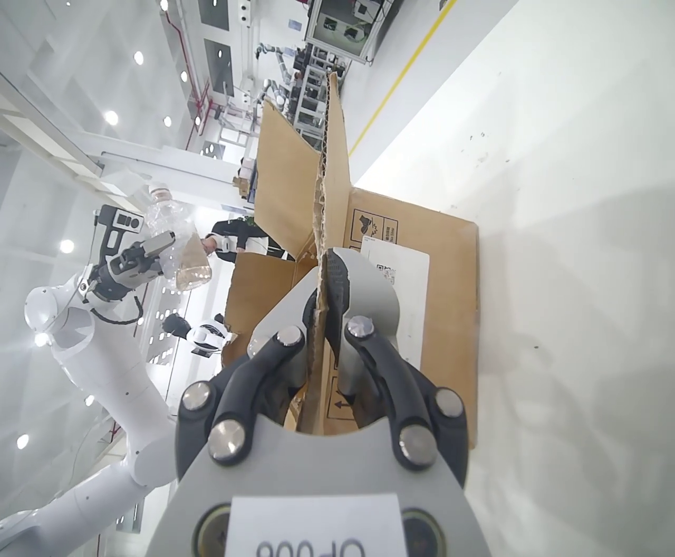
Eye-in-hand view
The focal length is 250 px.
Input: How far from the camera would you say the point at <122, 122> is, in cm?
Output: 455.4 centimetres.
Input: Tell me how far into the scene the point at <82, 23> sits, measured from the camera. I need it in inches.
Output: 127.1 inches.
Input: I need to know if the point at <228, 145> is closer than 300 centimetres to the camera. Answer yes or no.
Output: No.
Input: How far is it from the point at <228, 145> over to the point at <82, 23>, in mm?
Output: 3139 millimetres.
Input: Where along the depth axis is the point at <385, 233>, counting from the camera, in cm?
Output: 22.8 centimetres.
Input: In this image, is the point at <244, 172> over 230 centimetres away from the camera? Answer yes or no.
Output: Yes.
